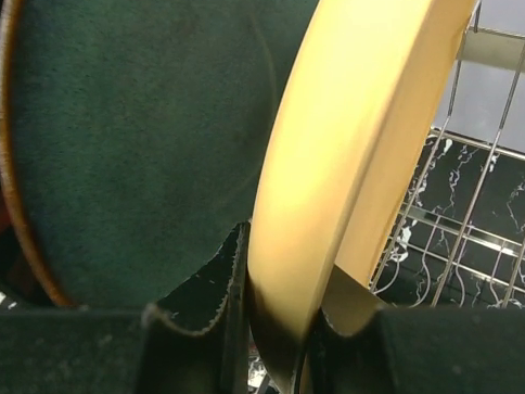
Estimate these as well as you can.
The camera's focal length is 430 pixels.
Operator: Hey, is the cream-yellow plate at [379, 49] within 200 millimetres of your fingertips right now? True or false?
Robot: True.
Operator: From the wrist camera, does the dark plate at [152, 28] show up left or right of the gripper?
Robot: Left.
Operator: In which lateral direction, left or right, does the dish rack at [487, 250] sit relative to the gripper?
Robot: Right.
